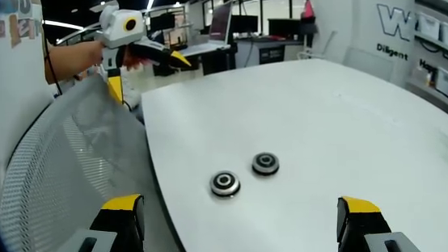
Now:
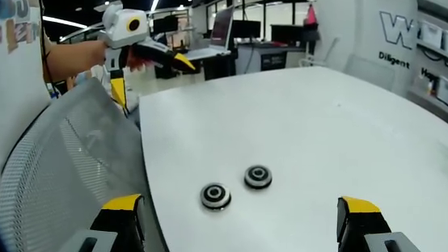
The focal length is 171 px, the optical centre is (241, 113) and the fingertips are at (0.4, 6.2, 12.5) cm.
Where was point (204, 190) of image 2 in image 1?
[214, 178]
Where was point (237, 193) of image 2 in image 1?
[246, 180]
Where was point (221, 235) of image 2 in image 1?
[230, 223]
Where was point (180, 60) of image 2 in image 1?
[177, 58]
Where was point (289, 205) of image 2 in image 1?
[297, 191]
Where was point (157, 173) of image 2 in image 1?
[163, 165]
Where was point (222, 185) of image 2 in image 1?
[231, 172]
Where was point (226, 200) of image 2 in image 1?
[235, 187]
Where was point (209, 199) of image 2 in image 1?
[219, 187]
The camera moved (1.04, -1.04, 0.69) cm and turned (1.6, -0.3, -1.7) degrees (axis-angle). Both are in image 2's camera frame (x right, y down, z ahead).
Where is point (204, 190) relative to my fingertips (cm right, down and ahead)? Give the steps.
Same point in image 1: (214, 178)
Lens distortion: small
With the camera's turn undone = (214, 178) rotated by (-1.6, 0.3, 1.7) degrees = (213, 183)
Disparity in x = 213 − 204 = 9 px, too small to triangulate
Depth ≈ 22.1 cm
Right of the camera ≈ -5.2 cm
Down from the camera ≈ 10.9 cm
Offset = (right, down, depth) − fingertips = (-5.2, 10.9, 22.1) − (0.4, 6.2, 12.5) = (-5.6, 4.7, 9.6) cm
If I closed now, would that point be between the fingertips? no
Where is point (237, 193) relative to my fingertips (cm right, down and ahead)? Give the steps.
Same point in image 1: (246, 180)
Lens distortion: small
With the camera's turn undone = (246, 180) rotated by (-1.6, 0.3, 1.7) degrees = (245, 186)
Disparity in x = 245 − 237 = 8 px, too small to triangulate
Depth ≈ 23.8 cm
Right of the camera ≈ -0.7 cm
Down from the camera ≈ 12.1 cm
Offset = (right, down, depth) − fingertips = (-0.7, 12.1, 23.8) − (0.4, 6.2, 12.5) = (-1.1, 5.9, 11.3) cm
If I closed now, would that point be between the fingertips? no
